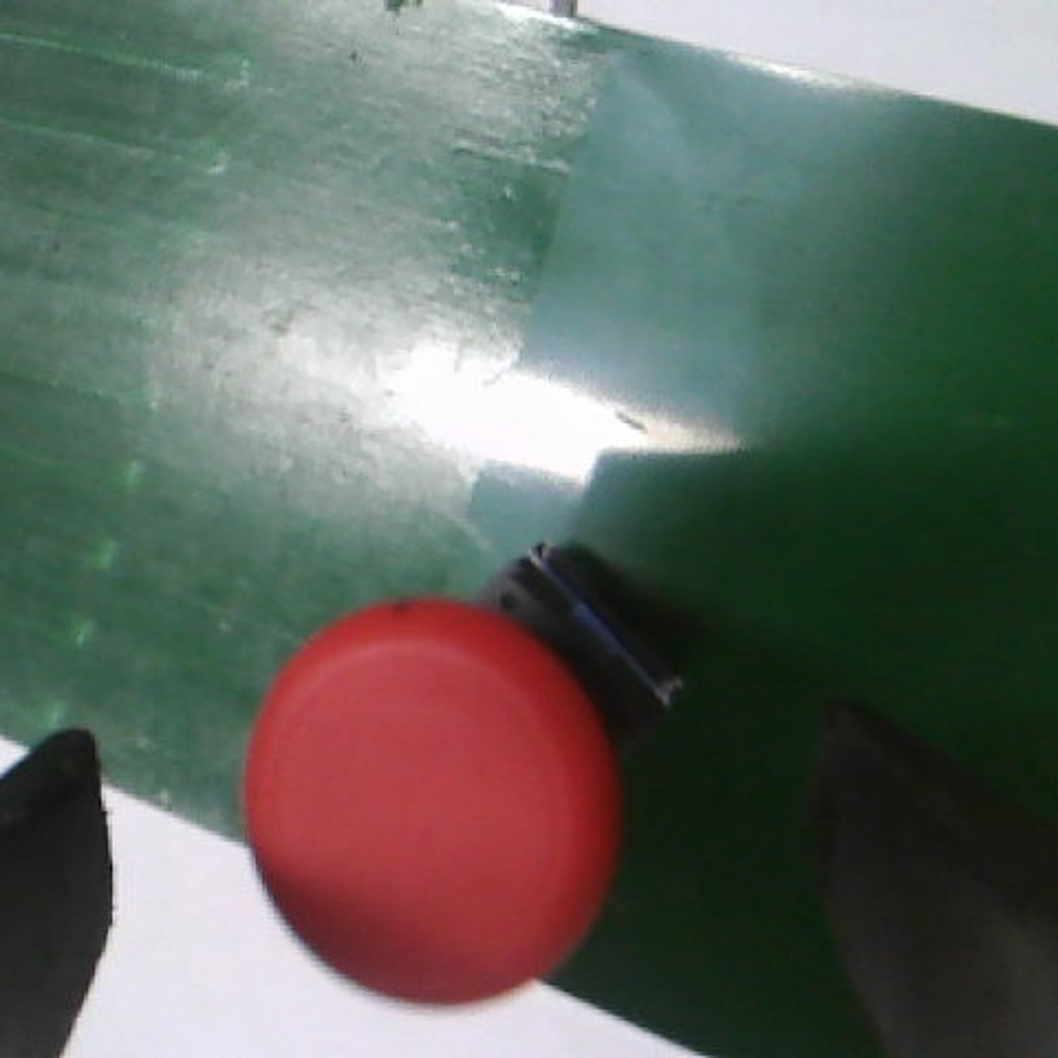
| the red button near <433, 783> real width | 4 centimetres |
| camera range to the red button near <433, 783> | 10 centimetres |
